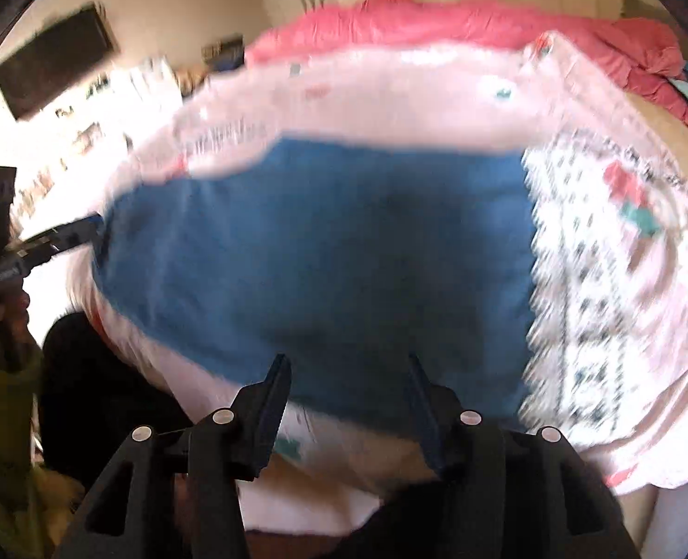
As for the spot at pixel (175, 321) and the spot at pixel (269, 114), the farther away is the spot at pixel (269, 114).
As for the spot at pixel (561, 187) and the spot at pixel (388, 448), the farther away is the spot at pixel (561, 187).
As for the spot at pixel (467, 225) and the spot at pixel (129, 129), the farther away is the spot at pixel (129, 129).
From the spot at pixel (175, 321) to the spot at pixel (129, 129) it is 155.7 centimeters.
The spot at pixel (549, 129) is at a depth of 22.7 centimeters.
